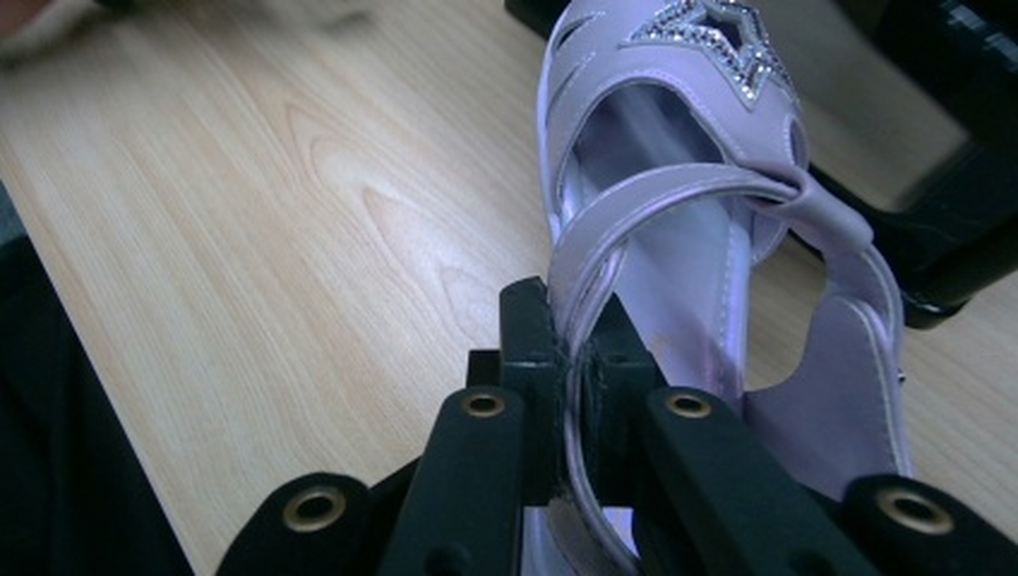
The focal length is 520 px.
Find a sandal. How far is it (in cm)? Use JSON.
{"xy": [680, 186], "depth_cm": 9.5}
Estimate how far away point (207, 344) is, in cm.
20.9
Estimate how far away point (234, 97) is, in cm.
27.0
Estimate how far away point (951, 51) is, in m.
0.13
